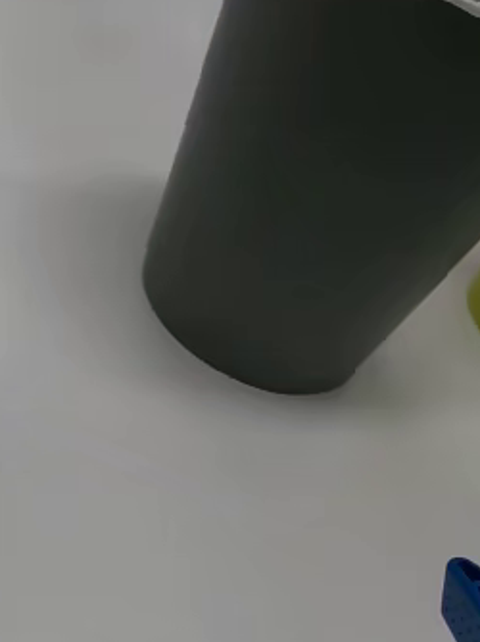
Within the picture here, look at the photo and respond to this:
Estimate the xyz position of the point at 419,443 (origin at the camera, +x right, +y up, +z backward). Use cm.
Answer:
(11.0, -7.6, -47.4)

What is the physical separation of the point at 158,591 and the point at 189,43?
63.2 cm

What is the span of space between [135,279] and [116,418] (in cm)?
11.9

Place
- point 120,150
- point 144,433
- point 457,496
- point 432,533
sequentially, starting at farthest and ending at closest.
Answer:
point 120,150 > point 457,496 > point 432,533 > point 144,433

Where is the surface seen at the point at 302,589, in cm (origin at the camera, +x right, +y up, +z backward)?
(2.9, -12.7, -35.3)

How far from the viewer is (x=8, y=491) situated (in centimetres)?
32.3

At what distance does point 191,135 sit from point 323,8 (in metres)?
0.114

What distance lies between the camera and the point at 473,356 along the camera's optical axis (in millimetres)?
579

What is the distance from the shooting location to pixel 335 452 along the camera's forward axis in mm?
434

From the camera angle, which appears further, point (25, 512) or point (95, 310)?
point (95, 310)

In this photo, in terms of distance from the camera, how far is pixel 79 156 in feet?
1.819

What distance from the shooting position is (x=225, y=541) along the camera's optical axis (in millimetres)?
354

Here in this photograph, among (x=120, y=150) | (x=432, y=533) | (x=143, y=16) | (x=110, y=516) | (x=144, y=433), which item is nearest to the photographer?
(x=110, y=516)

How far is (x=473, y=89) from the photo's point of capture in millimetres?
316

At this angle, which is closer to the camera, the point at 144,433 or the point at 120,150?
the point at 144,433

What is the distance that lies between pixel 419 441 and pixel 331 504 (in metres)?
0.099

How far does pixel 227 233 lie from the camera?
398 mm

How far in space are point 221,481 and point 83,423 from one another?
7.6 cm

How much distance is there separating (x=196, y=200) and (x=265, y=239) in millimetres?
48

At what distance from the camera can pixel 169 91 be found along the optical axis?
2.292ft

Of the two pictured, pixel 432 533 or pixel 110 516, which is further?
pixel 432 533

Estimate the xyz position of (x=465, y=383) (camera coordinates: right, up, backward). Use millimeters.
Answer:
(158, -45, -547)

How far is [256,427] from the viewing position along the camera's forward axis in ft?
1.381
